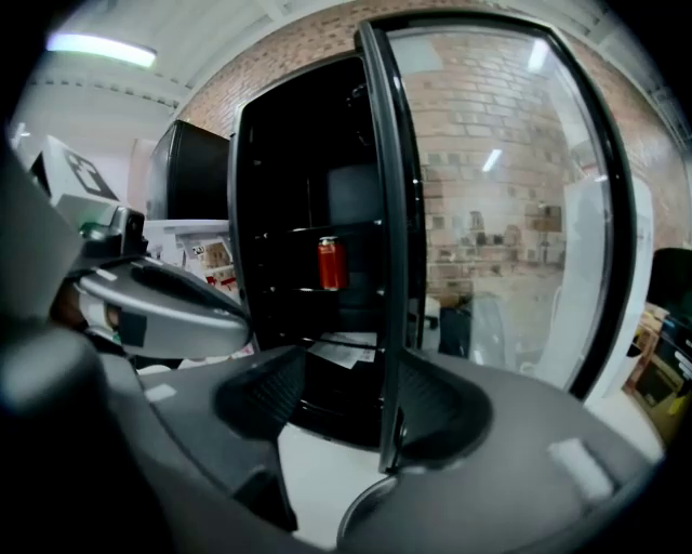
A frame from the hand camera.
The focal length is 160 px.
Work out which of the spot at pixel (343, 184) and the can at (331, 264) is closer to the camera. The can at (331, 264) is closer.
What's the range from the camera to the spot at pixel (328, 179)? Estimated at 54.8 centimetres.
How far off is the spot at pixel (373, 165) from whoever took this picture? It's 49.0 centimetres away.
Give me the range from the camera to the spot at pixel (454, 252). Approximately 53.9 centimetres.
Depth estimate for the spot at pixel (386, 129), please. Estimated at 14.3 centimetres.
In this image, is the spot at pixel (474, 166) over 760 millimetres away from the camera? no
